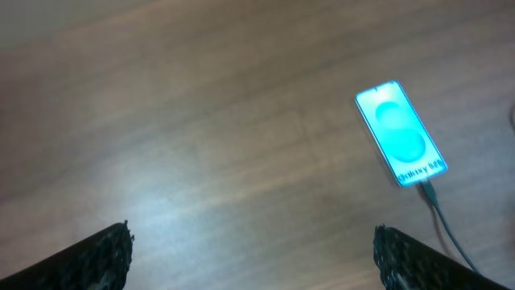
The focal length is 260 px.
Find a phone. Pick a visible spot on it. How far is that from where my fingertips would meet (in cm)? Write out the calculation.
Where the fingertips would meet: at (255, 238), depth ≈ 9.5 cm
Phone: at (414, 158), depth ≈ 35.7 cm
Ahead = object depth - fingertip depth = 35.7 - 9.5 = 26.2 cm
Right of the fingertips ≈ 21.5 cm
Down from the fingertips ≈ -1.7 cm
Distance = √(ahead² + right² + down²) = √(26.2² + 21.5² + (-1.7)²) = 33.9 cm
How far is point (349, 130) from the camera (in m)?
0.382
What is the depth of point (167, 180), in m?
0.385
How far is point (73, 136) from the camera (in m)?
0.415
